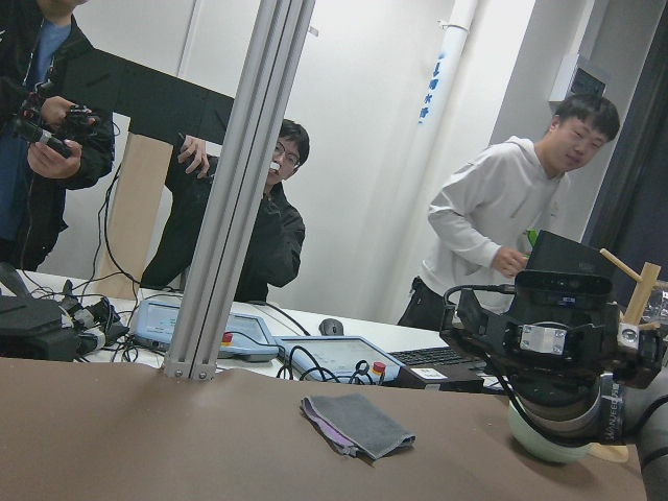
Distance to point (225, 262) exceeds distance to point (47, 440) by how much? Answer in a sentence.
Point (225, 262) sits 0.6 ft further back.
If I'm looking through this camera, how far away is point (396, 365)? Answer in a sentence.
The camera is 3.9 ft from point (396, 365).
please estimate depth for point (535, 110)
Tell me briefly.
Around 8.2 ft.
How much distance lies between point (496, 115) and point (47, 440), point to point? Tell me briefly.
Straight line: 7.8 ft.
Which is closer to the camera if you compare point (407, 318) and point (496, 115)? Tell me briefly.
Point (407, 318), it seems.
